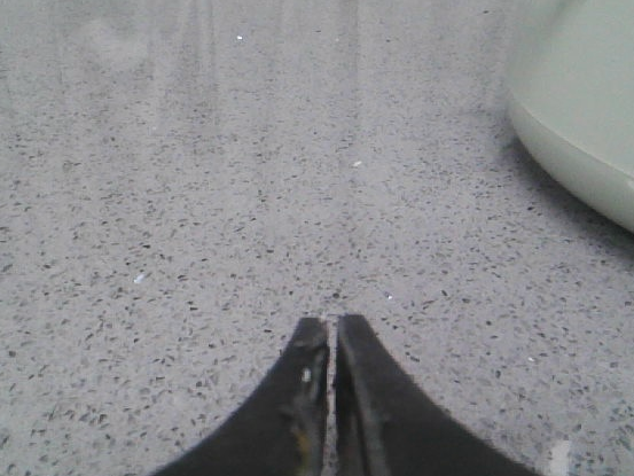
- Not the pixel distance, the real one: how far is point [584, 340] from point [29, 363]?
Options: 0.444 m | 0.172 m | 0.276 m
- 0.172 m
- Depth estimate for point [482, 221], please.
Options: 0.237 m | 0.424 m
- 0.237 m
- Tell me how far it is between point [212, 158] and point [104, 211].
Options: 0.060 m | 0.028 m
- 0.060 m
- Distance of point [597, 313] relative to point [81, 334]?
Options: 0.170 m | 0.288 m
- 0.170 m
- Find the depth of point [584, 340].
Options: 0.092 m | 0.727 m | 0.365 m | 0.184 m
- 0.184 m
